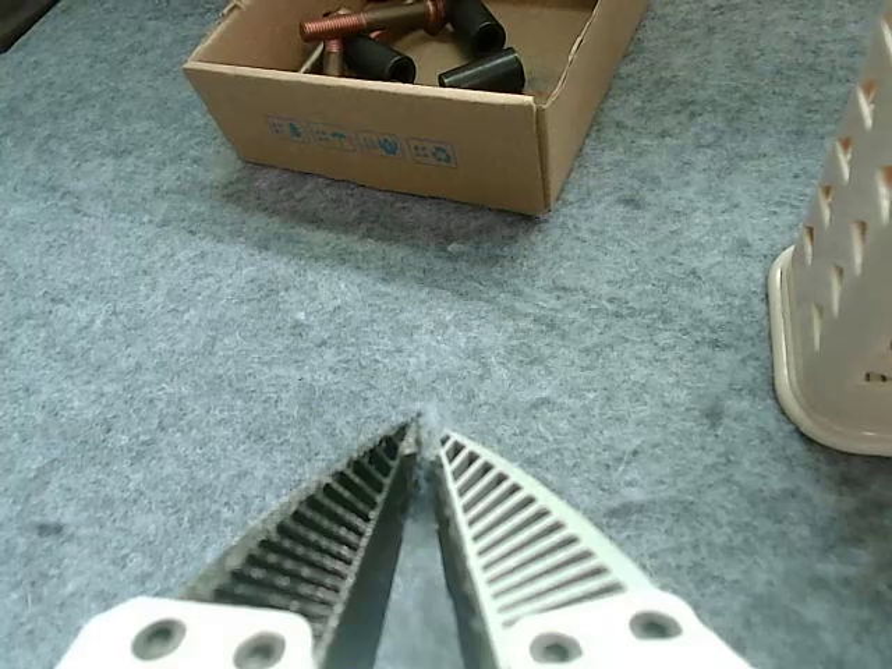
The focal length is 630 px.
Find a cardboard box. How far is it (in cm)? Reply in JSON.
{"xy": [252, 105], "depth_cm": 25.1}
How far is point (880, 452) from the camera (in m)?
0.166
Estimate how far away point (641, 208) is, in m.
0.231
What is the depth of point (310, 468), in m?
0.200
